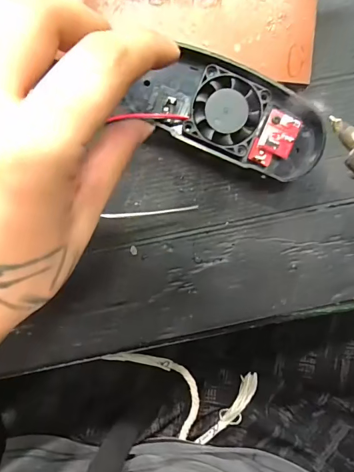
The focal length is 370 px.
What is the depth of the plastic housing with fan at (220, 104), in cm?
21.2
